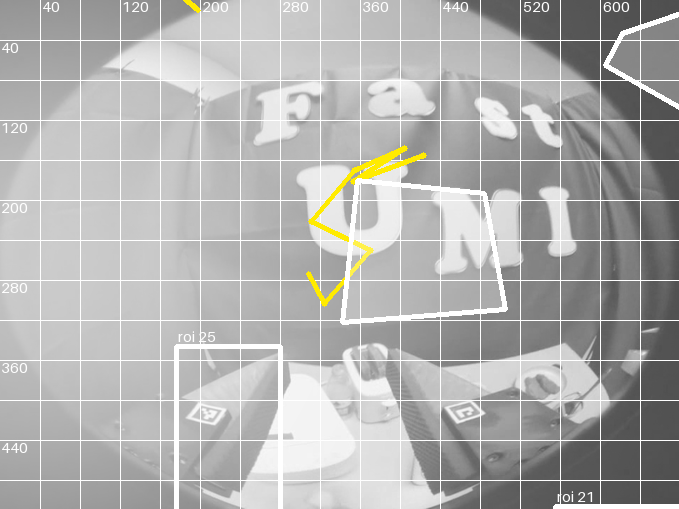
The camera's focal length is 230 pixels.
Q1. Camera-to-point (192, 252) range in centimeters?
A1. About 79.1 centimetres

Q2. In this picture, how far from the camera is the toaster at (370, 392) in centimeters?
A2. About 42.9 centimetres

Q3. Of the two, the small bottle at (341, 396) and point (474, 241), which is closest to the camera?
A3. The small bottle at (341, 396)

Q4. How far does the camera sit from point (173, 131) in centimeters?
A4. About 67.5 centimetres

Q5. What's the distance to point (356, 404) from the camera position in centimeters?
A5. About 44.1 centimetres

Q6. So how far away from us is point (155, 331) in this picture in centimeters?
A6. About 59.7 centimetres

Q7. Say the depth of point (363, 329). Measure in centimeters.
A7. About 75.7 centimetres

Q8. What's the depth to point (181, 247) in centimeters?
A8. About 77.7 centimetres

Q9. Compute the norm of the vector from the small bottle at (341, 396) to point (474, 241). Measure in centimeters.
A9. About 66.2 centimetres

